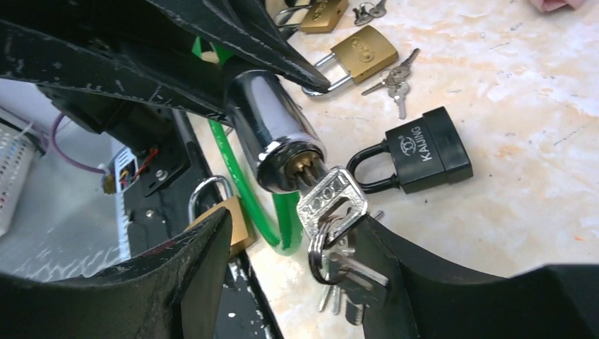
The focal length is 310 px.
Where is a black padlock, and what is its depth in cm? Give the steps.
Pixel: (423, 145)
Endpoints: (392, 129), (420, 190)
Size in the image = √((420 - 392)² + (190 - 129)²) = 67 px
Physical size ≈ 5.1 cm
Depth = focal length · physical size / size in the image = 310 · 5.1 / 67 = 23.6 cm
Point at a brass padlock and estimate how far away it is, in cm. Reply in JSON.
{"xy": [364, 53], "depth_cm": 31.3}
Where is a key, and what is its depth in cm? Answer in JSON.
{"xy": [398, 92], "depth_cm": 28.4}
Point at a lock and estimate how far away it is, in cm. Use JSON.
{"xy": [242, 236], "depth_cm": 26.2}
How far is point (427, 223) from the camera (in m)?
0.21
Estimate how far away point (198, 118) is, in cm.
42.4
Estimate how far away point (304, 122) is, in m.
0.09
